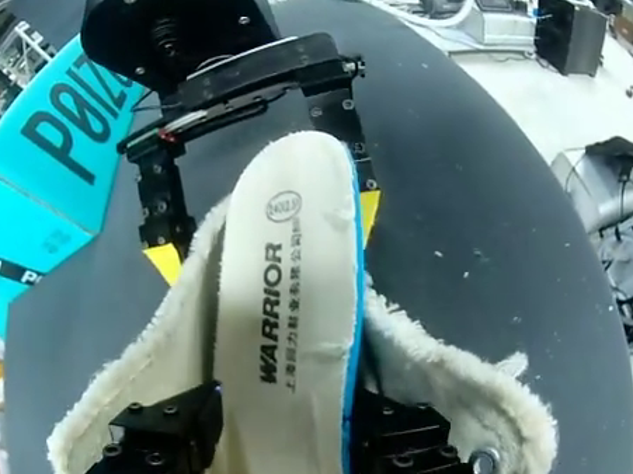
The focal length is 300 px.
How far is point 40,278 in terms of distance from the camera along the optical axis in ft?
0.771

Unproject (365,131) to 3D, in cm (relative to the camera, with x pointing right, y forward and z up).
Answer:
(3.5, 19.6, 7.4)

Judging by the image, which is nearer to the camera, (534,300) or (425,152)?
(534,300)

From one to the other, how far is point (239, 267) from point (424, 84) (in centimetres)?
20.9

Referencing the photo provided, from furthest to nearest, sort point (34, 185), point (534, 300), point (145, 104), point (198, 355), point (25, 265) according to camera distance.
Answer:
point (145, 104) > point (25, 265) > point (34, 185) > point (534, 300) > point (198, 355)

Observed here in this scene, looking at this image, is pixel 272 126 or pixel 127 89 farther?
pixel 127 89

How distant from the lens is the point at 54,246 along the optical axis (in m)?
0.211

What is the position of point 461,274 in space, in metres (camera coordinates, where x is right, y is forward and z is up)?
(0.075, 0.139, -0.017)

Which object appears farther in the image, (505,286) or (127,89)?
(127,89)

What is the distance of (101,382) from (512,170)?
0.766 feet

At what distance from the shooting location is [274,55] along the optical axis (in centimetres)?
11.5

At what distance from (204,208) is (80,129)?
0.208m

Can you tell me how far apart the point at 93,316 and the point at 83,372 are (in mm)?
48

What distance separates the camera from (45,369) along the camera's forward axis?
0.561 feet

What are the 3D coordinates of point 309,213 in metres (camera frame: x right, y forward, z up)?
(-0.002, 0.108, 0.008)

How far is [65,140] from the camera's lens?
0.209m

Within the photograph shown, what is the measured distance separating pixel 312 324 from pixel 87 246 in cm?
25.3

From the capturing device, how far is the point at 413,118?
0.194m

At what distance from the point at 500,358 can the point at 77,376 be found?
0.290 m

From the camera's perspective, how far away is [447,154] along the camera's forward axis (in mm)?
174

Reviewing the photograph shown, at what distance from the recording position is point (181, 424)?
0.208 ft

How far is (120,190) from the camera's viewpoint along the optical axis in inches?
9.56

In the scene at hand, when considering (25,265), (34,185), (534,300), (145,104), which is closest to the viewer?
(534,300)
